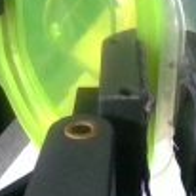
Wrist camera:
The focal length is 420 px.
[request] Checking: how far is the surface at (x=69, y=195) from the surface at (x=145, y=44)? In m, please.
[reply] Approx. 0.05 meters
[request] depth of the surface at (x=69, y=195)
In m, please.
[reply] Approx. 0.06 meters
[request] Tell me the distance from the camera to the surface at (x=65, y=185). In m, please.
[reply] Approx. 0.06 meters
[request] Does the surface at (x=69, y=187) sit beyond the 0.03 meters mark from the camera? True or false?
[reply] True
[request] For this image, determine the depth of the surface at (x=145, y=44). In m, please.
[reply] Approx. 0.10 meters
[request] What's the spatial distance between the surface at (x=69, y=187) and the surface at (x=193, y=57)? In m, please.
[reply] Approx. 0.05 meters
